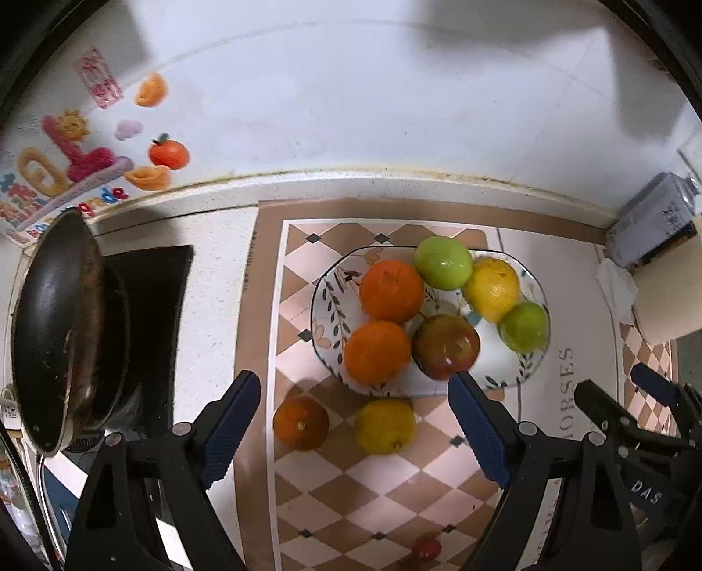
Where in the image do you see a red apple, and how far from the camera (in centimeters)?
[445, 346], 22.3 centimeters

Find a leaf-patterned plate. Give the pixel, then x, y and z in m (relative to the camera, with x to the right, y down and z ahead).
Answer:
[329,303], at (-0.026, 0.006, 0.283)

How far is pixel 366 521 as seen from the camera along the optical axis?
8.90 inches

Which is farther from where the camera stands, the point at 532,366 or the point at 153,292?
the point at 153,292

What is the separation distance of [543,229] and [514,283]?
18.7cm

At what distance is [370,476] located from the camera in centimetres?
24.4

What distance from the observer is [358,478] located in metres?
0.244

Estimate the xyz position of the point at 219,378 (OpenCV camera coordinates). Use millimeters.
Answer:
(-156, 93, 275)

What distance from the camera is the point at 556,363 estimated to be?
276 millimetres

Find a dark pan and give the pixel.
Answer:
(53,325)

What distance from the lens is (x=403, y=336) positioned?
0.773ft

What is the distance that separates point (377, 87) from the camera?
19.3cm

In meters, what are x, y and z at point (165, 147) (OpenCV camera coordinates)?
(-0.229, -0.183, 0.229)

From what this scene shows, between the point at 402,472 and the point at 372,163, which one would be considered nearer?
the point at 402,472

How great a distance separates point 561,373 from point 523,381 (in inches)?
2.75

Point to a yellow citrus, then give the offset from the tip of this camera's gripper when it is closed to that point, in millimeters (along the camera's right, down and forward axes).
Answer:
(492, 288), offset (136, -45, 112)

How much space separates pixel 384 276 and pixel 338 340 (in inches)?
3.24

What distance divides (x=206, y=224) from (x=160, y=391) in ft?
0.782

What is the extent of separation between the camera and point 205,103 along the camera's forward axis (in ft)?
0.613

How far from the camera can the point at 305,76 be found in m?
0.177

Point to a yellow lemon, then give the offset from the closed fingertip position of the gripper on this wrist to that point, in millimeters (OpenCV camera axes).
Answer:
(385, 425), offset (27, 74, 83)

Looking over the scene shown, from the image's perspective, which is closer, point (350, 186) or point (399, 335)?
point (399, 335)
